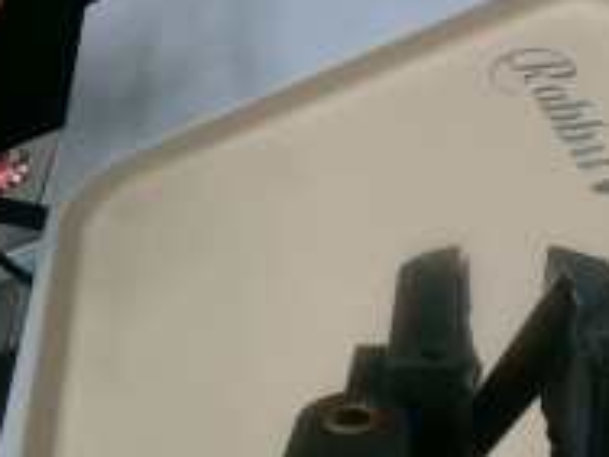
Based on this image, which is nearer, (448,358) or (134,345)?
(448,358)

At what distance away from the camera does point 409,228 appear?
253mm

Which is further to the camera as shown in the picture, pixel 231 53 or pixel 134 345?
pixel 231 53

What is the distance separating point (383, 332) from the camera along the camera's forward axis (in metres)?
0.23

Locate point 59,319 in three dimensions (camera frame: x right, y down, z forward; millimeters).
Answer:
(-93, 36, 295)

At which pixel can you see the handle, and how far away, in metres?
(526,354), 0.091 metres

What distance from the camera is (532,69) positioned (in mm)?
285

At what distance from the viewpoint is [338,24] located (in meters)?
0.38

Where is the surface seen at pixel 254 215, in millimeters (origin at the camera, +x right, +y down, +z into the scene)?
(-19, -5, 296)

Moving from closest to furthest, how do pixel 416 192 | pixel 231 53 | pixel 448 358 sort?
pixel 448 358, pixel 416 192, pixel 231 53

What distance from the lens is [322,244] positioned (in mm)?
267

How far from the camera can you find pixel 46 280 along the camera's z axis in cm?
30.9

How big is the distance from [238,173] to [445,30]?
0.368ft

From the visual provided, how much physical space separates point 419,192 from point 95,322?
13.6cm

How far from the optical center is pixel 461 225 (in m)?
0.24

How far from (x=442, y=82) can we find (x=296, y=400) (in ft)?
0.51

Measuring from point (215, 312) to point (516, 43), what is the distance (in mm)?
170

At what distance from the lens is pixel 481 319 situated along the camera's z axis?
0.21 m
